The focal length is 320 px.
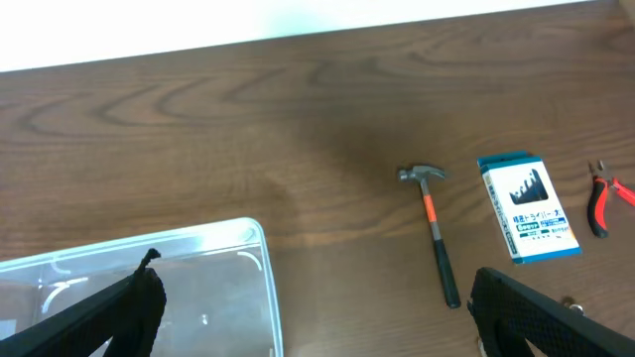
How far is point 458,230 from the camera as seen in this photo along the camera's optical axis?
1.389 feet

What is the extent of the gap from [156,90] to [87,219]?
214 mm

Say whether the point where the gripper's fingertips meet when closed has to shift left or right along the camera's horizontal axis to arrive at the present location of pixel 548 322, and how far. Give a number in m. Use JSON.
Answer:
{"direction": "right", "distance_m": 0.049}

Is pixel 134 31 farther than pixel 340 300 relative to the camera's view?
Yes

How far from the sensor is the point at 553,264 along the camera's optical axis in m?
0.407

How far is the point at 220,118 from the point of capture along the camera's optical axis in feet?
1.592

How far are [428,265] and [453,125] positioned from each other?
0.210m

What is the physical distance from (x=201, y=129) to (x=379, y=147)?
0.865ft

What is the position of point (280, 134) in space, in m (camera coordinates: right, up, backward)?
(-0.051, 0.063, -0.475)

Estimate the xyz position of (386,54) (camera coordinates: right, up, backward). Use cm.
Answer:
(11.7, 20.1, -52.4)

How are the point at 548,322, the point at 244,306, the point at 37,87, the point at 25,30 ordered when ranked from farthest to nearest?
the point at 37,87
the point at 25,30
the point at 244,306
the point at 548,322

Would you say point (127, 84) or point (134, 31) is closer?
point (134, 31)

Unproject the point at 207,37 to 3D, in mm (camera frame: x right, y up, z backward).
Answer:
(-170, 223, -511)

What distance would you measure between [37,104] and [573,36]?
0.876 metres

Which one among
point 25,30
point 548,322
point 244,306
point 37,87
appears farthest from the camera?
point 37,87

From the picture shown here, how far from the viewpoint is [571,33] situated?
1.754 feet

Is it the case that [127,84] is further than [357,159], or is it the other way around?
[127,84]

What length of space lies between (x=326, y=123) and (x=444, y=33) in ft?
0.866

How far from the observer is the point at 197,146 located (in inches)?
18.48

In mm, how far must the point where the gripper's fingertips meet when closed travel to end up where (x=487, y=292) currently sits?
48

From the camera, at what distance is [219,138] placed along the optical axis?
474 millimetres

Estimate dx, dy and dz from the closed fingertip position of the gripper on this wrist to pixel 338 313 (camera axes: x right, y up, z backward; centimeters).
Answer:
(3.0, -13.1, -29.5)

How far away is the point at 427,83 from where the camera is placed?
0.503 m

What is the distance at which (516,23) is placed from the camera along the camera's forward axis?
0.543 m

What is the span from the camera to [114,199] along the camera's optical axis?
443mm

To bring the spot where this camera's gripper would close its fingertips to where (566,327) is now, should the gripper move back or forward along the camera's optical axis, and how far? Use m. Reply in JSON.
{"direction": "back", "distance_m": 0.032}

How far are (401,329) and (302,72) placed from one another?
1.286 feet
